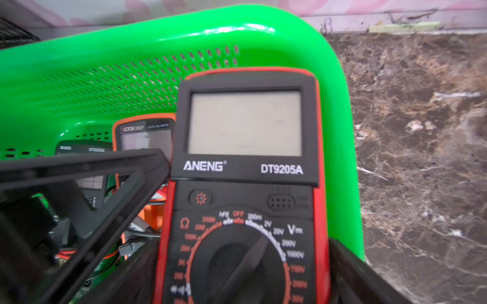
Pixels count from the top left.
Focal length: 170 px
Which of the orange multimeter located at (144, 131) or the red ANENG multimeter located at (266, 137) could a straight wire from the camera reach only using the longer length?
the orange multimeter
If you cut the photo vertically between the orange multimeter located at (144, 131) and the red ANENG multimeter located at (266, 137), would the red ANENG multimeter located at (266, 137) be on the left-hand piece?
no
Would the orange multimeter located at (144, 131) survive a crop that discards everything to the right of the gripper?
yes
In a camera coordinate system whose z axis points into the scene, would the red ANENG multimeter located at (266, 137) sit at a lower z than the orange multimeter located at (144, 131)?
yes
